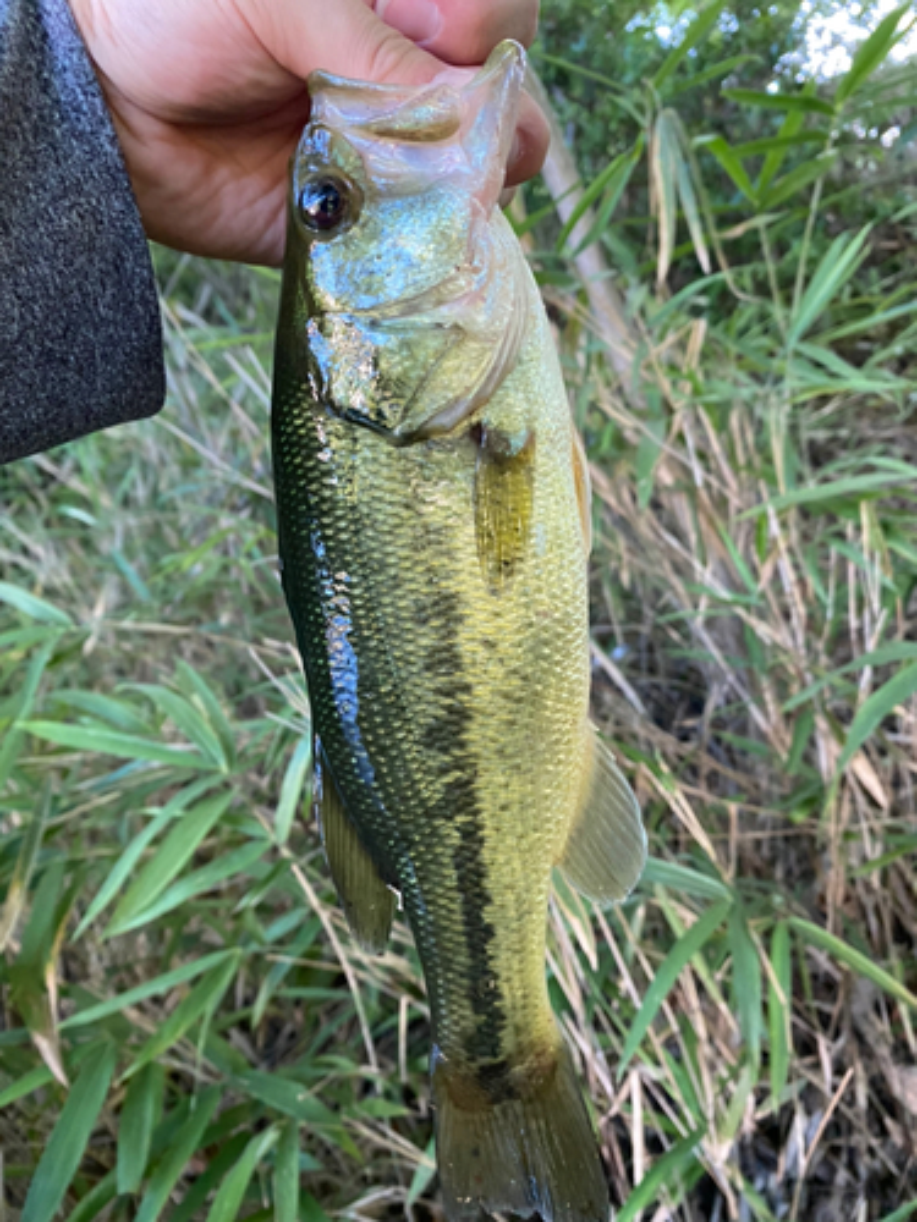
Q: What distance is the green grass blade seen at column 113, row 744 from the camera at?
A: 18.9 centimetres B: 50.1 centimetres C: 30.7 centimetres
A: B: 50.1 centimetres
